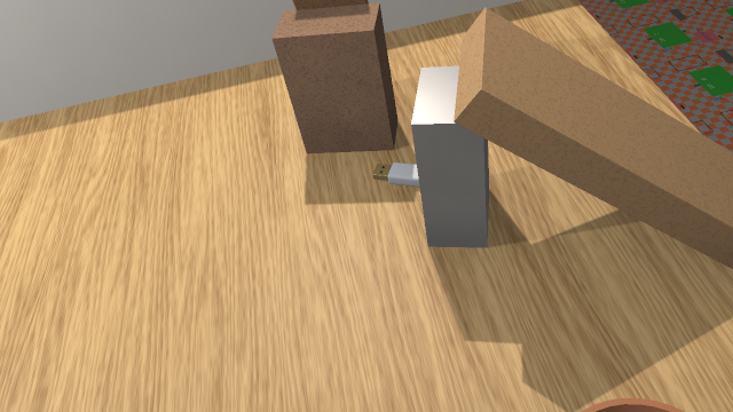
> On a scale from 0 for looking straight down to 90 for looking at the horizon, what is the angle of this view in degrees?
45 degrees
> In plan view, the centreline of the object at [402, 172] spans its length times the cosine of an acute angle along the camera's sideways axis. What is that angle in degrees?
18 degrees
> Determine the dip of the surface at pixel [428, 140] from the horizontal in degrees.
90 degrees
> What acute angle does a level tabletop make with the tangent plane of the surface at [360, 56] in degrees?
90 degrees
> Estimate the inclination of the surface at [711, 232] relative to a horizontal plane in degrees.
90 degrees
